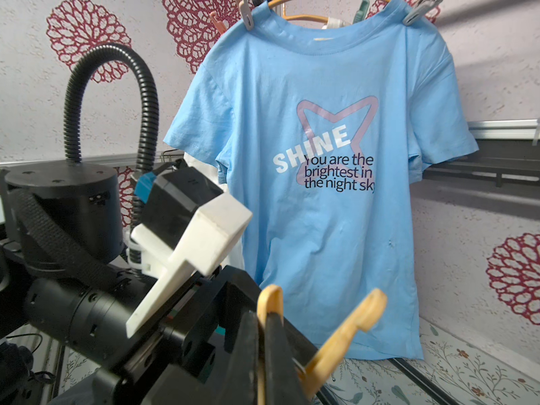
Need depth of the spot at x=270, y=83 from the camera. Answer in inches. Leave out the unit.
14.9

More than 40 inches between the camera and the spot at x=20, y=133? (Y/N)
N

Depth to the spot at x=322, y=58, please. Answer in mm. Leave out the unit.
371

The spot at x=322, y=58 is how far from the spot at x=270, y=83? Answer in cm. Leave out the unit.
9.2

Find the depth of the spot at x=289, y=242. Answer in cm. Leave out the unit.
46.5

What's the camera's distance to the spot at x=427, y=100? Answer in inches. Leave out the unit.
14.9

